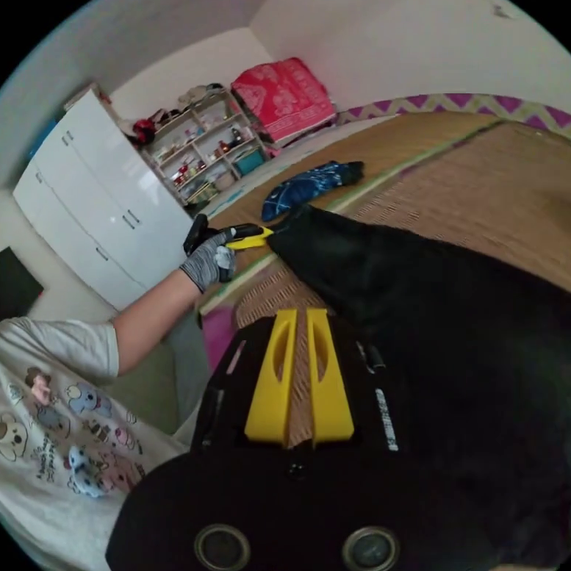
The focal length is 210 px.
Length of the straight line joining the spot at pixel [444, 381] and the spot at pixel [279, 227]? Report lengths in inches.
22.8 inches
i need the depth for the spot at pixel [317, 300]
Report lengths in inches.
14.9 inches
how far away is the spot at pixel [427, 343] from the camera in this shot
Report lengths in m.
0.223 meters
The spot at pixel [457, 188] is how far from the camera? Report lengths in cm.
39.5 centimeters
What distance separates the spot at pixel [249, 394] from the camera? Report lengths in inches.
2.7 inches
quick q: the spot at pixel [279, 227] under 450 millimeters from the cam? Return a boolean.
False
